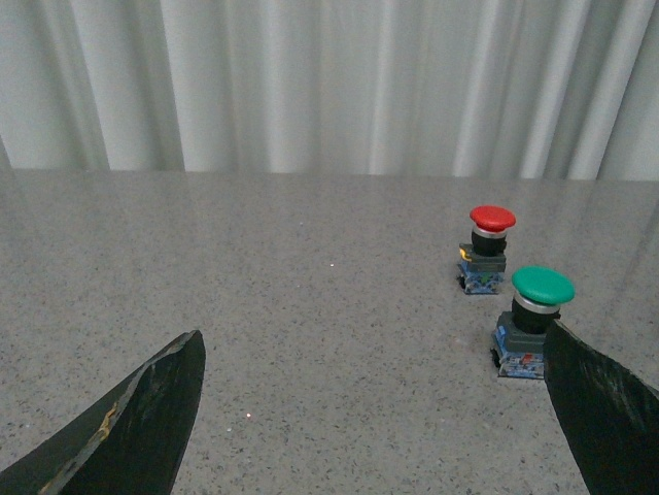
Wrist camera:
Looking through the camera, the green button at (541, 284) is about 262 mm away.
The approach depth from the fingertips to the red-capped button at (492, 219) is about 242 mm.
Relative to my fingers, the red-capped button at (492, 219) is on my right.
